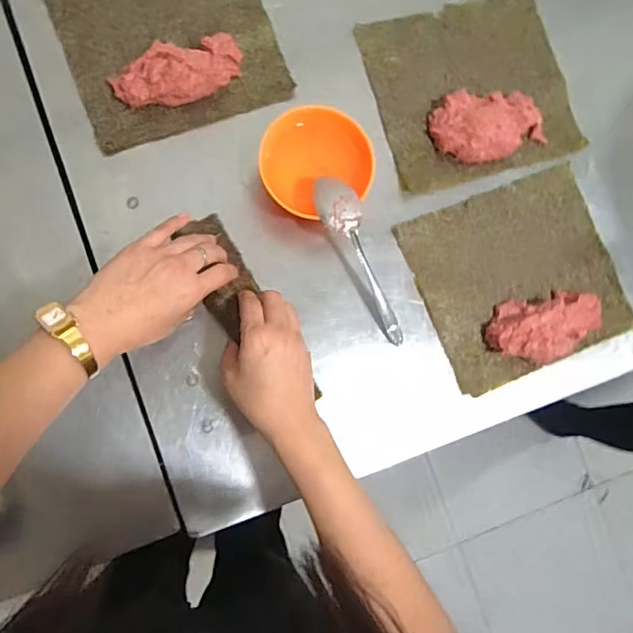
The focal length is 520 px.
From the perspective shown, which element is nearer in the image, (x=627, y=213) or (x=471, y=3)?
(x=471, y=3)

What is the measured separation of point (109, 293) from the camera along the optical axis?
36.4 centimetres

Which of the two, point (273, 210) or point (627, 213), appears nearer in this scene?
point (273, 210)

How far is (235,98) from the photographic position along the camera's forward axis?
0.521 meters

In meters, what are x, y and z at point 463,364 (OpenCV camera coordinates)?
(0.143, 0.048, 0.527)

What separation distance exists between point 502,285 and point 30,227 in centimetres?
46.6

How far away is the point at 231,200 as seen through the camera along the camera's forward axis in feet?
1.667

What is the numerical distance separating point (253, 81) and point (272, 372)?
304 mm

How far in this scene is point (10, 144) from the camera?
0.472m

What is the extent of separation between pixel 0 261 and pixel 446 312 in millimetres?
431

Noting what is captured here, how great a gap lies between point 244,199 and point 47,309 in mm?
235

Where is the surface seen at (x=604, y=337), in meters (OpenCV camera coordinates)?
(0.296, 0.024, 0.568)

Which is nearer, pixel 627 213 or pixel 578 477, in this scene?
pixel 627 213

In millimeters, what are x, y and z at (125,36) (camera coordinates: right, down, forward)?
(-187, -272, 505)

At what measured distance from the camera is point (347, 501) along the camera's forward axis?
1.257ft

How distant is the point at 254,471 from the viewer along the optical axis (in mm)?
473

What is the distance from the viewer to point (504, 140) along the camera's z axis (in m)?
0.547

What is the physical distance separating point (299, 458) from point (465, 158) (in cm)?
35.3

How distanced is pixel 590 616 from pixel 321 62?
155.7 centimetres

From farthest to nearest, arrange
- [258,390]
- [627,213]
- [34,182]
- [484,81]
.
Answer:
[627,213] → [484,81] → [34,182] → [258,390]

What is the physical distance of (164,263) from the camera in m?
0.394

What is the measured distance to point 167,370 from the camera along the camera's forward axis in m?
0.472

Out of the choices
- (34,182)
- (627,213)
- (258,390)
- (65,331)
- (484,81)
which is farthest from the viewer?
(627,213)
